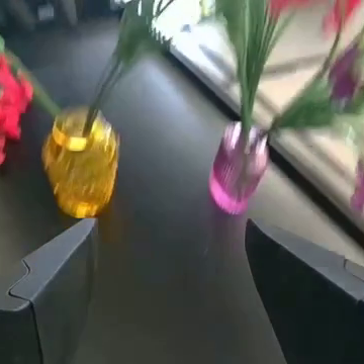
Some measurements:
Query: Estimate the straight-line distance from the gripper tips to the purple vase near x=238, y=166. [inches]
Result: 9.5 inches
